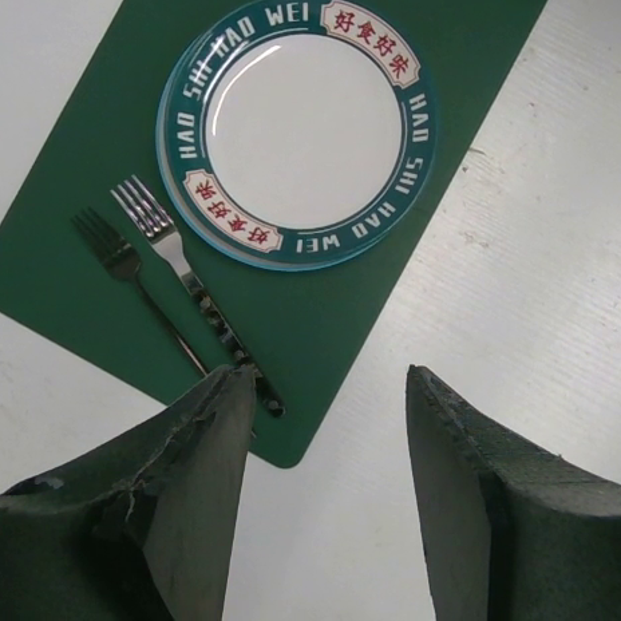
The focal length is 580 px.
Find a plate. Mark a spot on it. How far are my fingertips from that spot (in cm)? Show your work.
Where the fingertips would meet: at (326, 378), depth ≈ 14.9 cm
Plate: at (297, 129), depth ≈ 43.8 cm
Ahead = object depth - fingertip depth = 43.8 - 14.9 = 28.9 cm
Right of the fingertips ≈ -2.4 cm
Down from the fingertips ≈ -15.2 cm
Straight-line distance = √(ahead² + right² + down²) = √(28.9² + (-2.4)² + (-15.2)²) = 32.7 cm
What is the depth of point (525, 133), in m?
0.44
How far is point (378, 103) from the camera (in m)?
0.43
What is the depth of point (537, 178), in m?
0.44
